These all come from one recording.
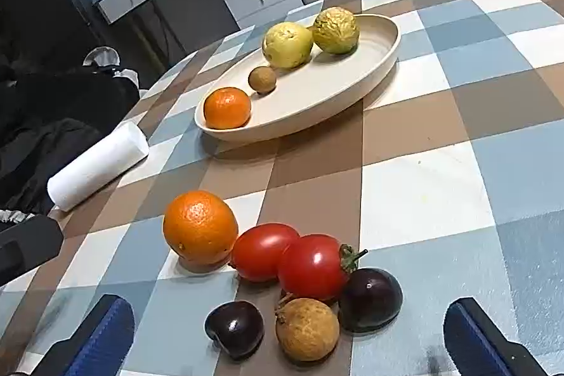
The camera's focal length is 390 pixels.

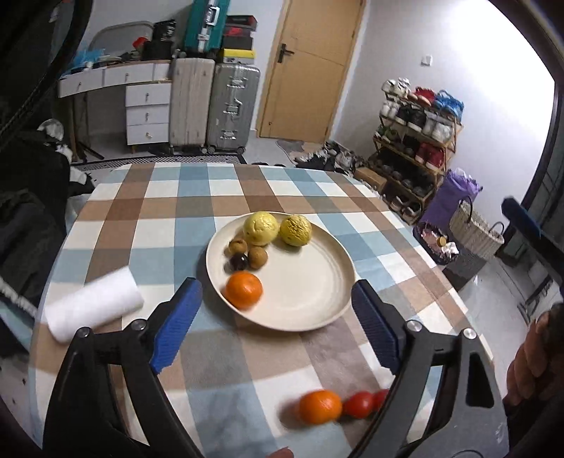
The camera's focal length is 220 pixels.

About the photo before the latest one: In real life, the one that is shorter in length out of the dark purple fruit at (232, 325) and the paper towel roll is the dark purple fruit.
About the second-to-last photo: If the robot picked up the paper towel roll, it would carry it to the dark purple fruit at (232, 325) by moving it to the right in the frame.
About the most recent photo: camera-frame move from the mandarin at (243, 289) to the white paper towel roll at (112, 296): 15.2cm to the left, 0.6cm down and 6.3cm back
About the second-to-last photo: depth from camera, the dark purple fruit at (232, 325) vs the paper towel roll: closer
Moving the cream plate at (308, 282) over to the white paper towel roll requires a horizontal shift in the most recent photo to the left.
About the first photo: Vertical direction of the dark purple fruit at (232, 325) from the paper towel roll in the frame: down
